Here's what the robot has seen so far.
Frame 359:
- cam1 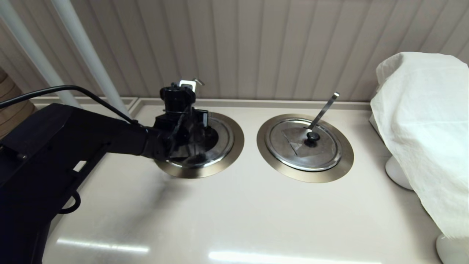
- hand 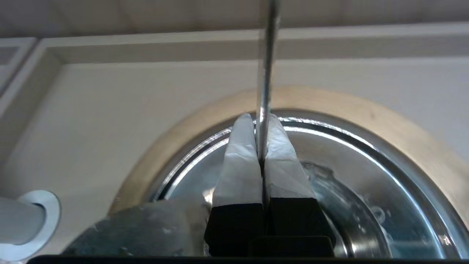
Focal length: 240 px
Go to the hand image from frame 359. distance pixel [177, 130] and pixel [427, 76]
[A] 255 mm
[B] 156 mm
A
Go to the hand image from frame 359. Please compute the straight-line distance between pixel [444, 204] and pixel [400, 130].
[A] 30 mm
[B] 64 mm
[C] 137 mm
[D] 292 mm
B
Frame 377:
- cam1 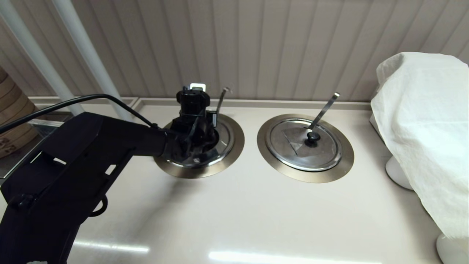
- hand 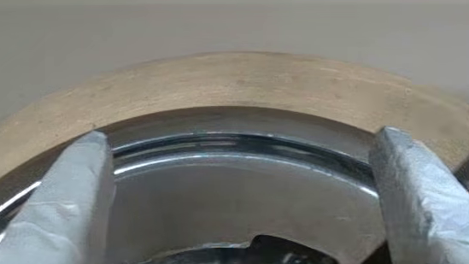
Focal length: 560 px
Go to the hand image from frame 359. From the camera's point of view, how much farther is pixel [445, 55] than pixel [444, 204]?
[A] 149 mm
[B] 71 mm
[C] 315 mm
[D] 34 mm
B
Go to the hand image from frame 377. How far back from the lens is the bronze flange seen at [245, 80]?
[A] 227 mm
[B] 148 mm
A
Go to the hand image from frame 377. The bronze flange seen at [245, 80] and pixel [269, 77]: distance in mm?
10 mm
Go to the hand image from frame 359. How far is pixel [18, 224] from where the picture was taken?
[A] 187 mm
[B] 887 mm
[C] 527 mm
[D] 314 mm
A
